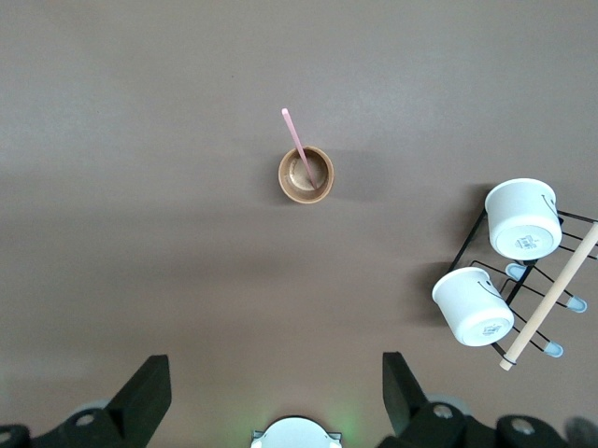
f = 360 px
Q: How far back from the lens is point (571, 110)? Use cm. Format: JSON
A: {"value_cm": 59.2}
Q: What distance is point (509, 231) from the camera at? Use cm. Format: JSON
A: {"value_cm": 49.3}
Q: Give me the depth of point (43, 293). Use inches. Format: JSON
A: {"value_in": 27.9}
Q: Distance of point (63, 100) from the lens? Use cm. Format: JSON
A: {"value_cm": 62.5}
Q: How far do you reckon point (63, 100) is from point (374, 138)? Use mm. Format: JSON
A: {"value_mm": 545}
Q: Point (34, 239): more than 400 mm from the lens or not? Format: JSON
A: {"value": true}
